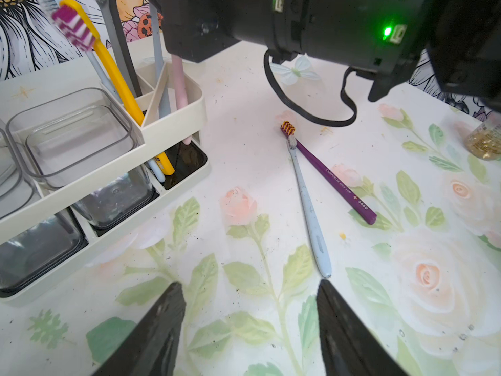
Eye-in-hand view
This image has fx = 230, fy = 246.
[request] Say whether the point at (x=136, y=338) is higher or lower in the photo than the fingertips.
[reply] lower
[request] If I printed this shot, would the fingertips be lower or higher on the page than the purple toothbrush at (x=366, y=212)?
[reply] lower
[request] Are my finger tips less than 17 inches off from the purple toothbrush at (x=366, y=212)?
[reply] yes
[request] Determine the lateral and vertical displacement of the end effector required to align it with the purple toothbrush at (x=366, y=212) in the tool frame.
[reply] 5.6 inches right and 3.5 inches down
